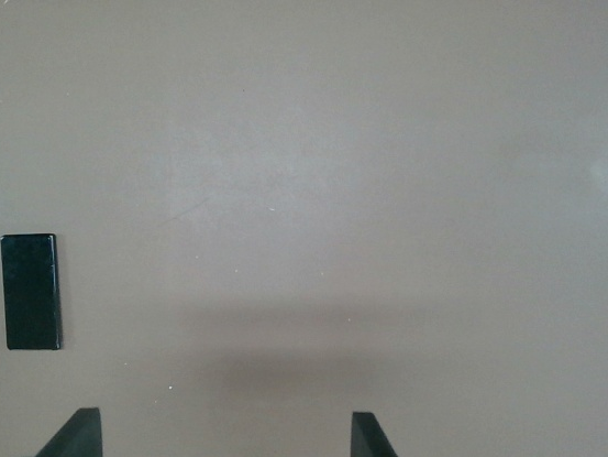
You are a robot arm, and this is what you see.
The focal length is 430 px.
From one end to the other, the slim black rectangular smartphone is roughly 0.153 m.
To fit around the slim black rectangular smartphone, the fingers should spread 0.074 m.
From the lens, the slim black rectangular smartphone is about 0.564 m away.
